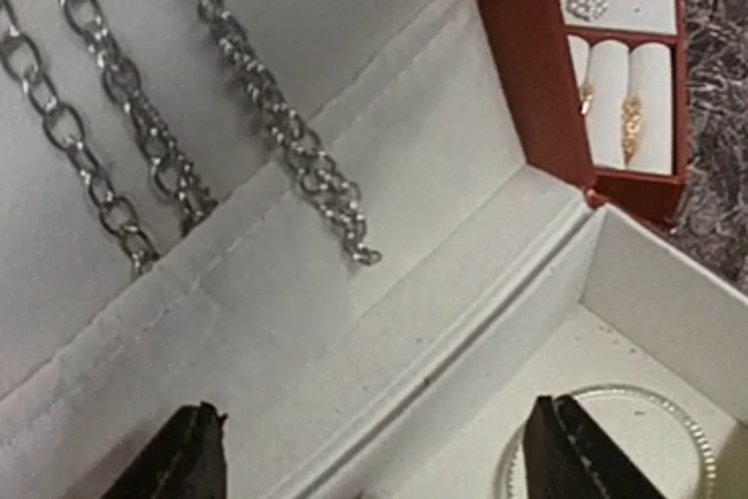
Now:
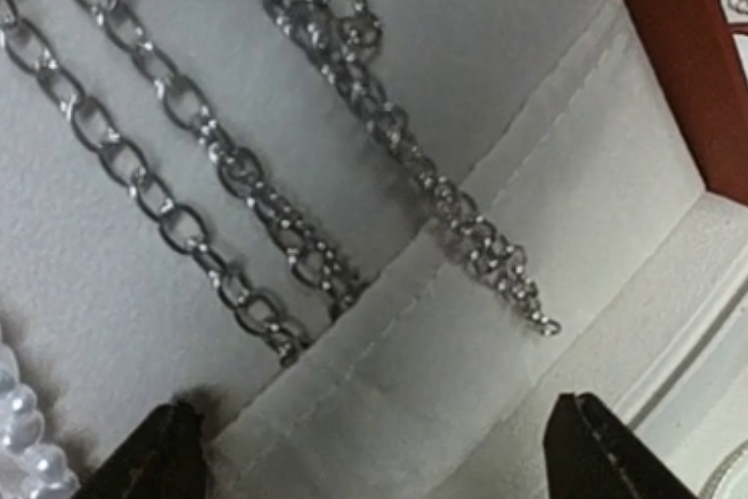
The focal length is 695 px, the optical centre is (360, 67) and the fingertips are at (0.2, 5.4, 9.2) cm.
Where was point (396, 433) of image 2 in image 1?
[232, 348]
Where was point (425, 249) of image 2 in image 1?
[272, 176]
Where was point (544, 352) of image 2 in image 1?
[369, 287]
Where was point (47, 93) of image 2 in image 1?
out of view
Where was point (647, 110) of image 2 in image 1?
[481, 82]
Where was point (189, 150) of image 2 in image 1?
[78, 54]
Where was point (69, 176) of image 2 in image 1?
out of view
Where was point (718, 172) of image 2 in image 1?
[539, 148]
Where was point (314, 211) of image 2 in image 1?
[177, 123]
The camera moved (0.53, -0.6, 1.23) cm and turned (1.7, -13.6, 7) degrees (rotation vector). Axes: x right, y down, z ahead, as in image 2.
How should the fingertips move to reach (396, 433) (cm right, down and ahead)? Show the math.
In image 1: (232, 348)
Lens distortion: too large to triangulate
Depth by eye ~ 10.6 cm
Right of the camera ~ 0.6 cm
Down from the camera ~ 6.2 cm
From the fingertips = (right, down, depth) - fingertips = (0.6, 6.2, 10.6) - (0.2, 5.4, 9.2) = (0.4, 0.8, 1.4) cm
Between the fingers? maybe
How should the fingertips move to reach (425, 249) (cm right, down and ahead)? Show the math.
In image 1: (272, 176)
Lens distortion: small
Without the rotation = (272, 176) rotated by (-1.7, 13.6, -7) degrees = (453, 197)
Parallax in y = 197 - 249 = -52 px
Pixels from centre = 197 - 67 = 130 px
Depth = (focal length * move down - pixels from centre * move ahead) / parallax = (695 * (-0.6) - 130 * 1.23) / (-52) = (-417 - 159.9) / (-52) = -576.9 / (-52) = 11.1 cm
Right of the camera = (x - centre x) * depth / focal length = (425 - 360) * 11.1 / 695 = 1.0 cm
Down from the camera = (y - centre y) * depth / focal length = (249 - 67) * 11.1 / 695 = 2.9 cm
From the fingertips = (right, down, depth) - fingertips = (1.0, 2.9, 11.1) - (0.2, 5.4, 9.2) = (0.8, -2.5, 1.9) cm
Between the fingers? no
